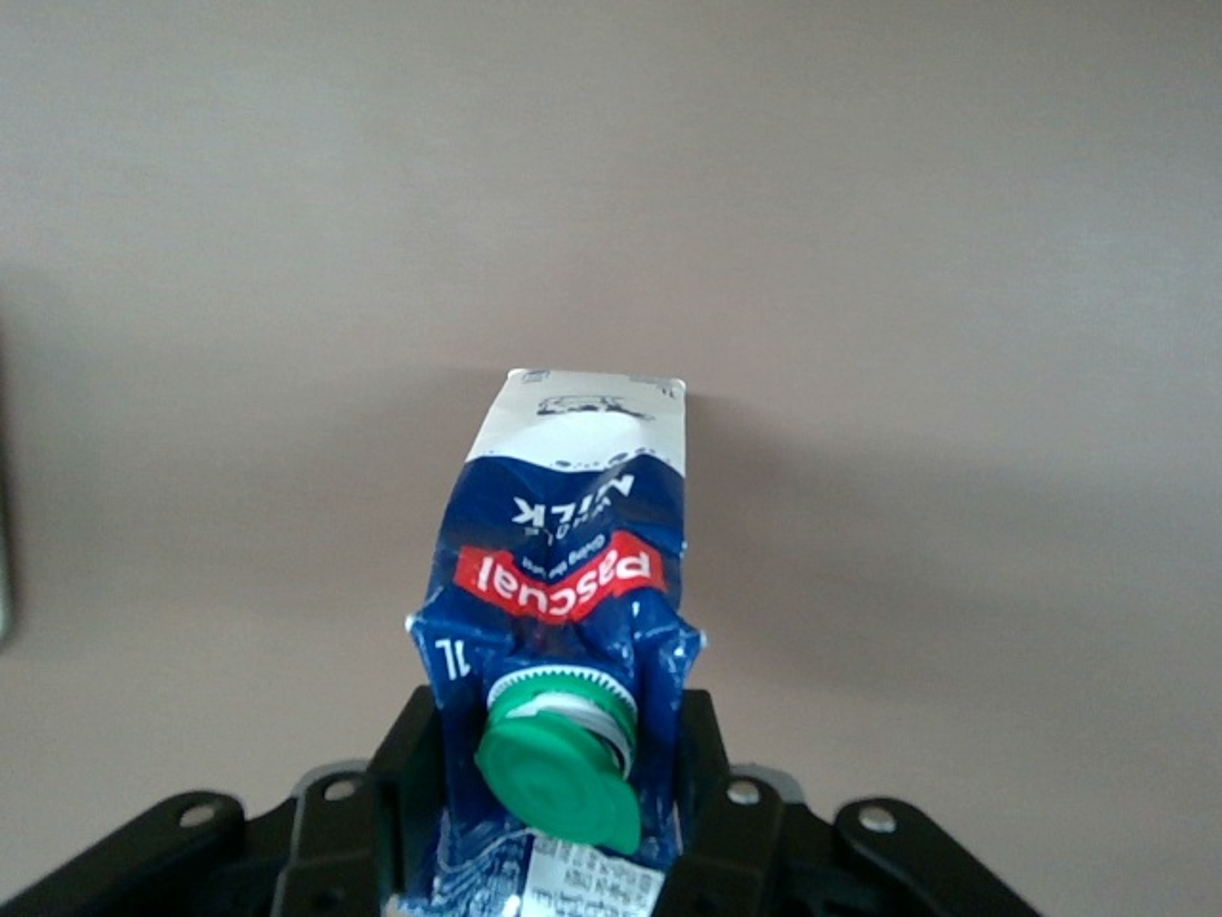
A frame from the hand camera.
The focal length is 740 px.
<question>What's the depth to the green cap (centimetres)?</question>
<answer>I'd estimate 13.5 cm.</answer>
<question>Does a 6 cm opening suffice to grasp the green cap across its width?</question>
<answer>Yes</answer>
